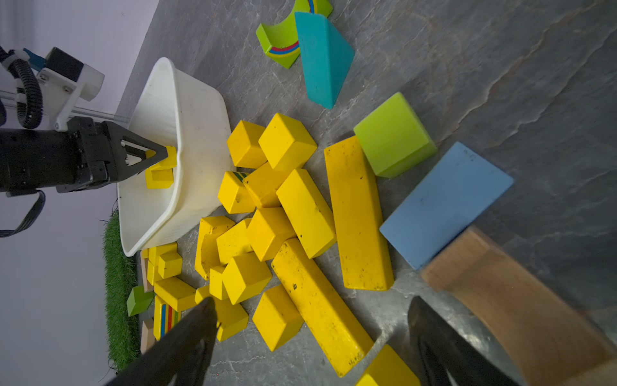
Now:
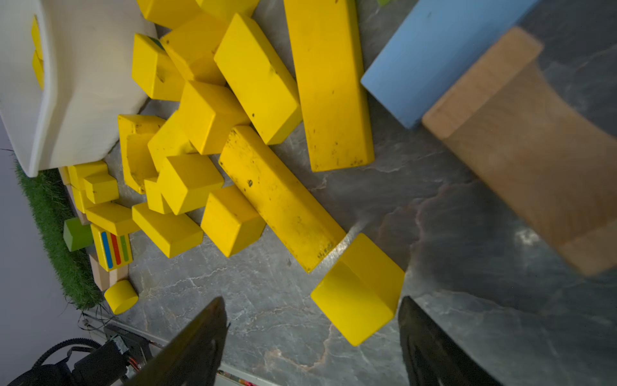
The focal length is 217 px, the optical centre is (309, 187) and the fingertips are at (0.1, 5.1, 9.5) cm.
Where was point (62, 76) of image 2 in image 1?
[179, 201]
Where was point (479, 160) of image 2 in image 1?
[473, 303]
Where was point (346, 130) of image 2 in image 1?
[370, 261]
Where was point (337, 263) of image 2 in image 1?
[366, 372]
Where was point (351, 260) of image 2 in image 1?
[378, 371]
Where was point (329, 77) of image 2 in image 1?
[357, 223]
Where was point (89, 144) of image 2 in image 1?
[173, 233]
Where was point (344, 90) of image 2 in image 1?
[367, 233]
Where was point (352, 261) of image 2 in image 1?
[378, 373]
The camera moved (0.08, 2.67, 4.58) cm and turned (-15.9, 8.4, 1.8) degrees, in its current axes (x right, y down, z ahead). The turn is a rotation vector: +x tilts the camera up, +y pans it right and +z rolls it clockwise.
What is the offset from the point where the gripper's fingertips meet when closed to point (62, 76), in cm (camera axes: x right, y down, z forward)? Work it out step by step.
In image 1: (179, 201)
Lens distortion: small, but non-square pixels can throw off triangulation
Depth by eye ≈ 13.0 cm
Right of the camera ≈ -14.9 cm
Down from the camera ≈ -6.2 cm
From the fingertips = (right, down, depth) - fingertips = (-14.9, -6.2, 13.0) - (0.1, 5.1, 9.5) = (-15.0, -11.3, 3.5) cm
Between the fingers? no
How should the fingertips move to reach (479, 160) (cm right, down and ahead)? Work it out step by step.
In image 1: (473, 303)
Lens distortion: small, but non-square pixels can throw off triangulation
Depth by eye ≈ 7.8 cm
Right of the camera = (x - centre x) · depth / focal length = (479 - 309) · 7.8 / 217 = 6.1 cm
Down from the camera = (y - centre y) · depth / focal length = (160 - 187) · 7.8 / 217 = -1.0 cm
From the fingertips = (right, down, depth) - fingertips = (6.1, -1.0, 7.8) - (0.1, 5.1, 9.5) = (6.0, -6.1, -1.7) cm
Between the fingers? no
